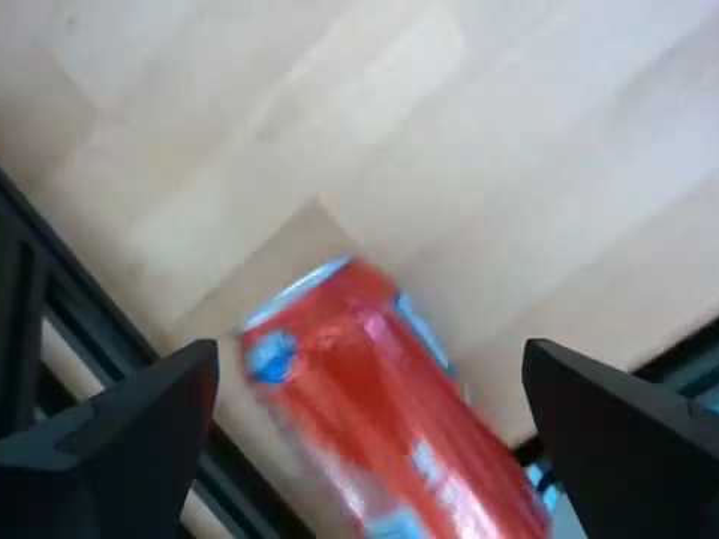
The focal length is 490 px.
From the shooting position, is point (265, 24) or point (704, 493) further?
point (265, 24)

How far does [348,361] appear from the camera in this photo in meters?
0.163

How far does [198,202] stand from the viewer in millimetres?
221

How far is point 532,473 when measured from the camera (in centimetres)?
22.0

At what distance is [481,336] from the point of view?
22.2cm

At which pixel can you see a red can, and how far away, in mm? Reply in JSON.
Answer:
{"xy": [360, 404], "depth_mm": 163}

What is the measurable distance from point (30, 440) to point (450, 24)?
0.663ft

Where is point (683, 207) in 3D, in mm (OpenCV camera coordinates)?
(130, -25, 206)

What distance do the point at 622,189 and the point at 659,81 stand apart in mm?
43

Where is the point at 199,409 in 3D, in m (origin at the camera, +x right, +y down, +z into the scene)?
(-0.031, 0.027, 0.091)

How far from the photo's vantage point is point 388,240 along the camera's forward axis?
0.217 meters

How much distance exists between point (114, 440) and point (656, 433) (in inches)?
2.94

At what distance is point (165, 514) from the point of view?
0.077 m

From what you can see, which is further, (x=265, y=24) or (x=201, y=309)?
(x=201, y=309)

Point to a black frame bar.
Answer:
(18, 300)

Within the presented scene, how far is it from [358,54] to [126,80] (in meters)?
0.107

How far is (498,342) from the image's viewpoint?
222 millimetres

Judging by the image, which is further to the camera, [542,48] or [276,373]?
[542,48]

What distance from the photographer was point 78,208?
22.6 cm
